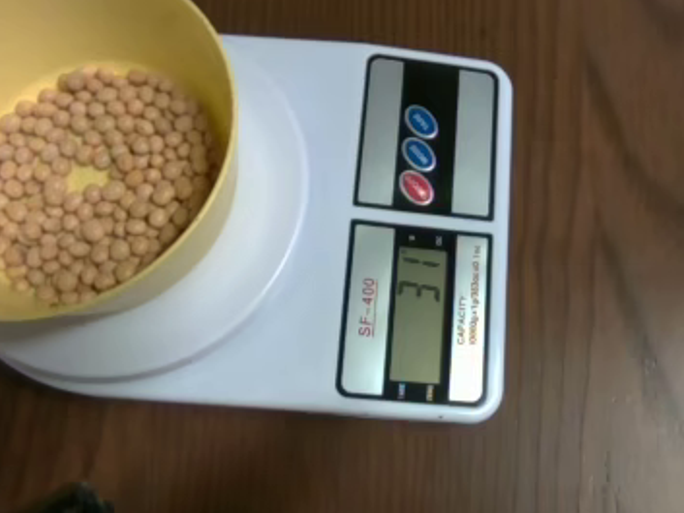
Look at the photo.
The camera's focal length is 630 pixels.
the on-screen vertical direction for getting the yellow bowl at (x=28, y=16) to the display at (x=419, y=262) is down
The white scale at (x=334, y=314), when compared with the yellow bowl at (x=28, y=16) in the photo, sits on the right.
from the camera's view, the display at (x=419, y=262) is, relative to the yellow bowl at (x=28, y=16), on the right.
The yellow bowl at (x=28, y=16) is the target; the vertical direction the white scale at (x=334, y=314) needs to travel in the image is up.
